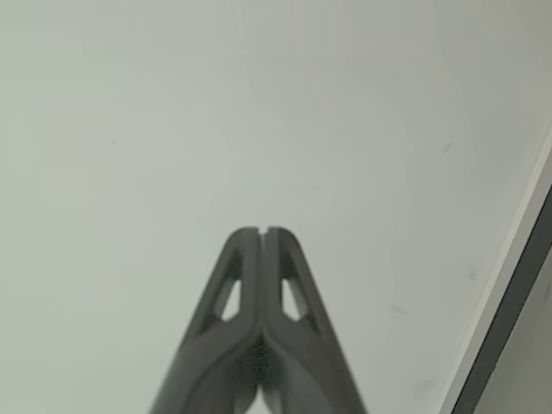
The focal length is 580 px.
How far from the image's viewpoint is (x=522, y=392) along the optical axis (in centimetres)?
86.9

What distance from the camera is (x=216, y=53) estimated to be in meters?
0.632

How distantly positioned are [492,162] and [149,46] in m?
0.444

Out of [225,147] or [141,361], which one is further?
[141,361]

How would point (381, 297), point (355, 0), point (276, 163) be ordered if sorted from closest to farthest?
point (355, 0) → point (276, 163) → point (381, 297)

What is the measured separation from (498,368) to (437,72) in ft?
1.752

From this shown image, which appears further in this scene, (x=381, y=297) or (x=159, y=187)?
(x=381, y=297)

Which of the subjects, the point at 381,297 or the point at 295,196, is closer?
the point at 295,196

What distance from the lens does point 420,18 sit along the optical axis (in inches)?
24.62

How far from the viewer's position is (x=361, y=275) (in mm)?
824

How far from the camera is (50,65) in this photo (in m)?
0.625

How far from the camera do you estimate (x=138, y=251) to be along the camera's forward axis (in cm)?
77.3

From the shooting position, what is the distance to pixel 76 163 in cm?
69.5

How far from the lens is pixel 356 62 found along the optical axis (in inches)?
25.56

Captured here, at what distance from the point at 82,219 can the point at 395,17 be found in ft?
1.495

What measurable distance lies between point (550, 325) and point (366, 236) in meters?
0.295

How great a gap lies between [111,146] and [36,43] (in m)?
0.139

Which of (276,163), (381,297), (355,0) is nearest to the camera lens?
(355,0)

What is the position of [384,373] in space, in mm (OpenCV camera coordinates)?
(179, 274, 942)

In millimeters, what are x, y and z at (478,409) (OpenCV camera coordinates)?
(350, 351, 989)

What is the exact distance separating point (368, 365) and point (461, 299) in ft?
0.613

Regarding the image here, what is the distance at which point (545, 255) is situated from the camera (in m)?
0.825

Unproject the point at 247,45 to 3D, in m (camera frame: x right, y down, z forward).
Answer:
(-0.031, -0.178, 0.629)
